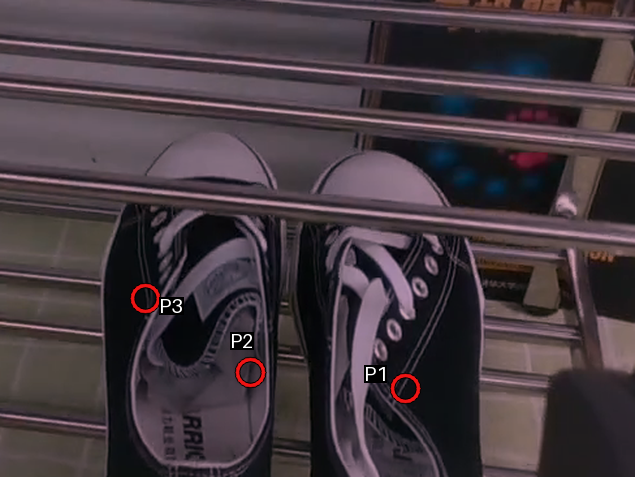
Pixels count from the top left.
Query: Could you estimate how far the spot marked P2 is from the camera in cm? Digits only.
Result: 56.3
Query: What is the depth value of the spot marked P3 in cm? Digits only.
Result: 56.4
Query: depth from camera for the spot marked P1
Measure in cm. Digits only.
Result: 55.7
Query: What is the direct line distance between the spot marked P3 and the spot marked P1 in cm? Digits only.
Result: 12.8
